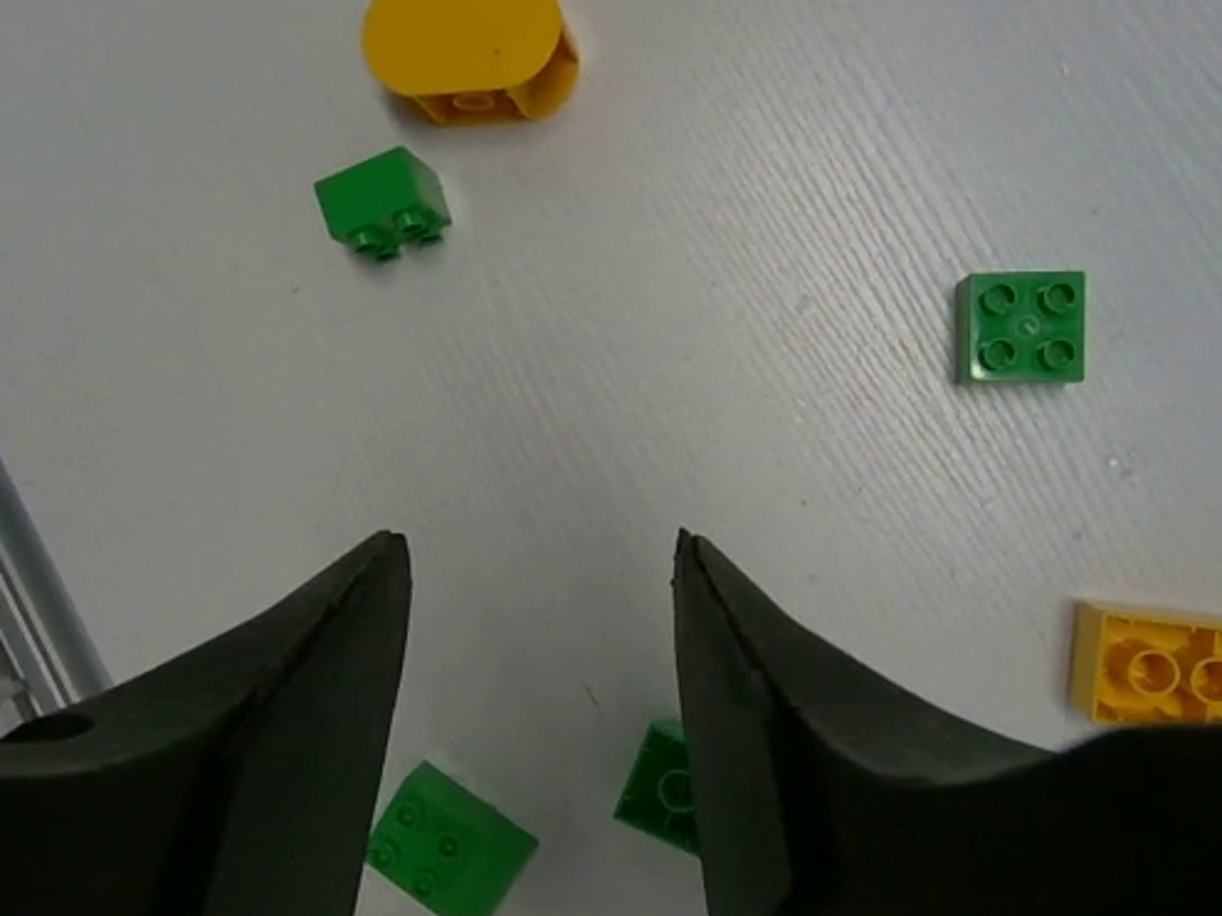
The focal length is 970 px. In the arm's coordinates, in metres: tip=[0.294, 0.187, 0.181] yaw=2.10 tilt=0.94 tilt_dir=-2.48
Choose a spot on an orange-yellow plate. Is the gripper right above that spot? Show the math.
Orange-yellow plate: pixel (1215, 667)
Going straight down, the gripper lands at: (649, 520)
Offset right in the picture ≈ 0.162 m
Offset up in the picture ≈ -0.038 m
Picture right, in the arm's axes = (cos(yaw), sin(yaw)) = (cos(2.10), sin(2.10)) = (-0.505, 0.863)
Picture up, in the arm's axes = (-sin(yaw), cos(yaw)) = (-0.863, -0.505)
Move = offset right × picture right + offset up × picture up = 0.162 × (-0.505, 0.863) + (-0.038) × (-0.863, -0.505) = (-0.049, 0.159) m
Target = tip + move = (0.294, 0.187) + (-0.049, 0.159) = (0.245, 0.346) m
Length of the move = √((-0.049)² + 0.159²) = 0.166 m
Lined up (within 0.02 m)? 0.166 ≥ 0.02, so no
